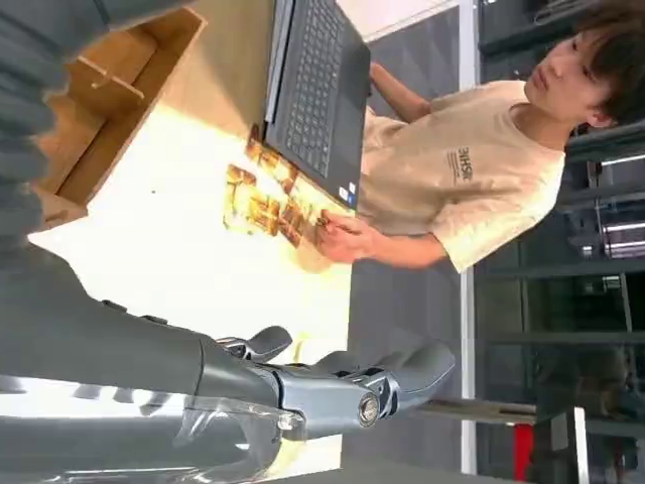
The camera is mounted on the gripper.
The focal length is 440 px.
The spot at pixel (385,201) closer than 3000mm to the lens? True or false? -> True.
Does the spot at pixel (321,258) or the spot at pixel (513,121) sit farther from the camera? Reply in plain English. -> The spot at pixel (513,121), by depth.
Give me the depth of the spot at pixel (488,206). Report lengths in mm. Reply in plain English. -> Depth: 913mm.
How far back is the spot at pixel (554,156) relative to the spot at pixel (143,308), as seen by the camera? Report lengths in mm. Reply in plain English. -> 430mm farther.
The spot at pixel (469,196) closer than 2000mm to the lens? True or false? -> True.
